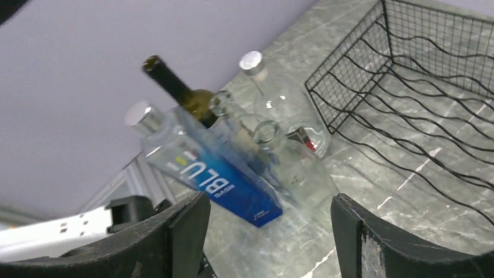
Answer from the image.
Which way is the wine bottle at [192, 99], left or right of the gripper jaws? left
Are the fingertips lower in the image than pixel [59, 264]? no
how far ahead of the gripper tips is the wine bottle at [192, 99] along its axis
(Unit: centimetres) ~27.1 centimeters
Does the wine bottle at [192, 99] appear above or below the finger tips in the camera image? above
